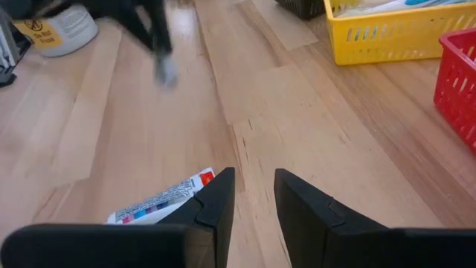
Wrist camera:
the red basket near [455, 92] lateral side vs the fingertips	right
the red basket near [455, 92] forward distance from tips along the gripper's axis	7.4 centimetres
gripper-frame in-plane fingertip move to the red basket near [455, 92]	right 14.5 centimetres / up 2.5 centimetres
